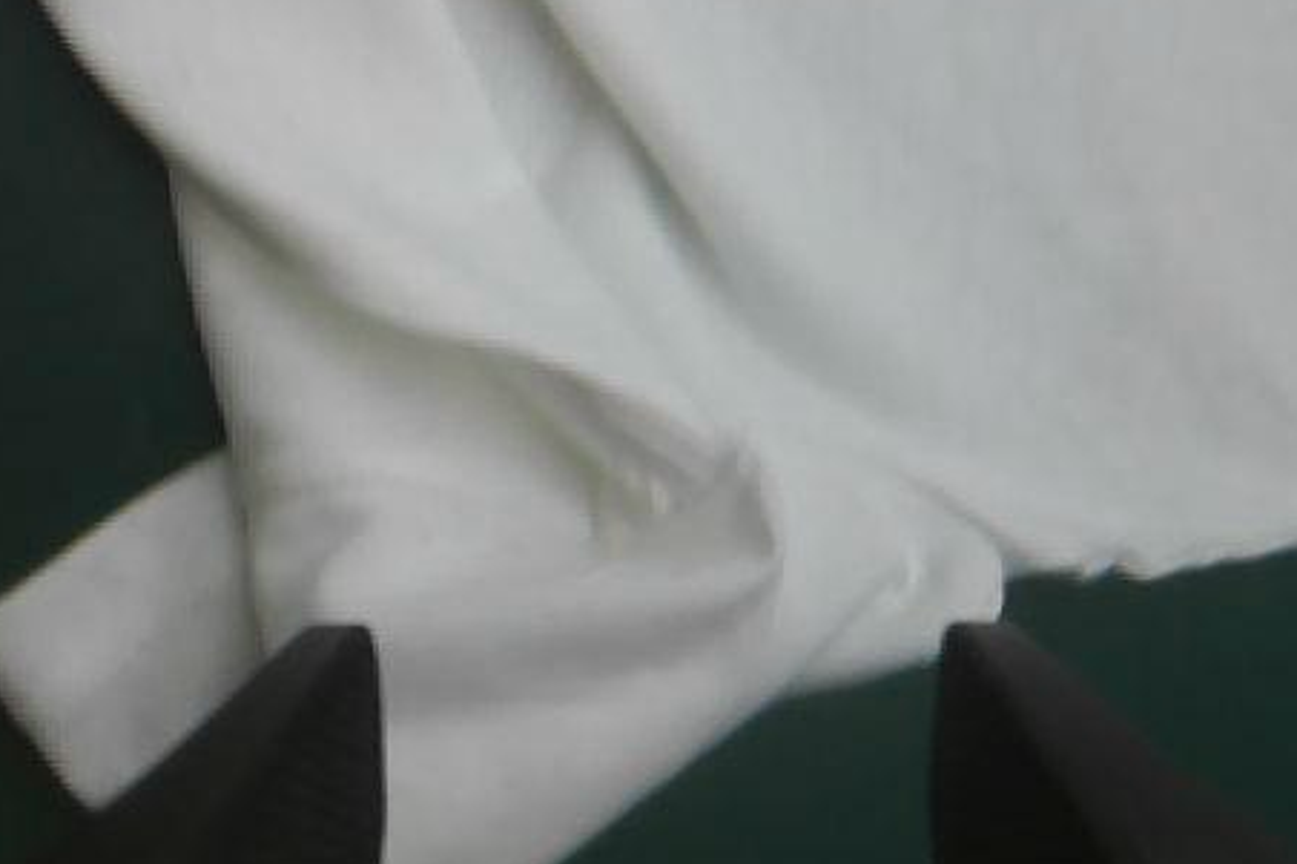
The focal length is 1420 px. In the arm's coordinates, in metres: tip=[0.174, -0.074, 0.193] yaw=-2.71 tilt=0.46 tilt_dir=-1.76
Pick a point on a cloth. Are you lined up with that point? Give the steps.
Cloth: pixel (787, 190)
Spot straight below the gripper: (463, 548)
Error right in the image ≈ 0.062 m
Error up in the image ≈ 0.062 m
Image right, in the arm's axes = (cos(yaw), sin(yaw)) = (cos(-2.71), sin(-2.71)) = (-0.908, -0.418)
Image up, in the arm's axes = (-sin(yaw), cos(yaw)) = (0.418, -0.908)
Move = error right × image right + error up × image up = 0.062 × (-0.908, -0.418) + 0.062 × (0.418, -0.908) = (-0.030, -0.082) m
Target = tip + move = (0.174, -0.074) + (-0.030, -0.082) = (0.144, -0.156) m
Distance to move = √((-0.030)² + (-0.082)²) = 0.087 m
Lined up (within 0.02 m)? 0.087 ≥ 0.02, so no
